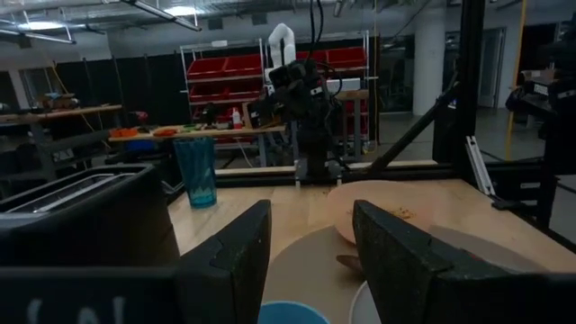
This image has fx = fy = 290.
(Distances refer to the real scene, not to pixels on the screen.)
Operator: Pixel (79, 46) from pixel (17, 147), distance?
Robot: It's about 2.43 metres.
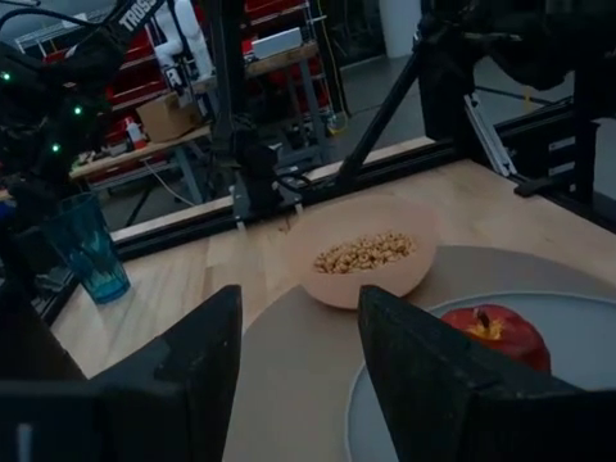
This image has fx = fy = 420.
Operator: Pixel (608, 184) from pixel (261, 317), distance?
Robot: It's about 2.41 metres.
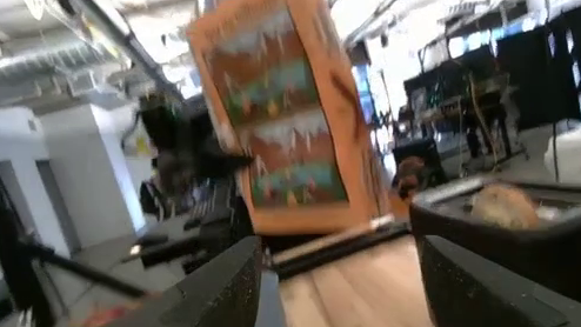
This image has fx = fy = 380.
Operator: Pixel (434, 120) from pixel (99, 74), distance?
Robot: It's about 4.20 metres.
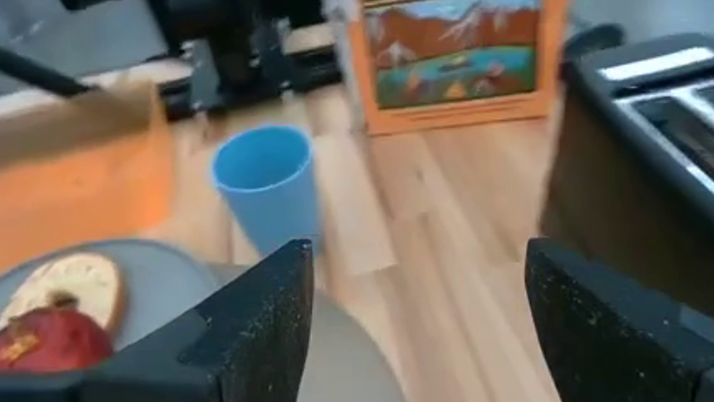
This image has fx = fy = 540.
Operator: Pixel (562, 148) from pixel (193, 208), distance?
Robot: It's about 0.35 metres.
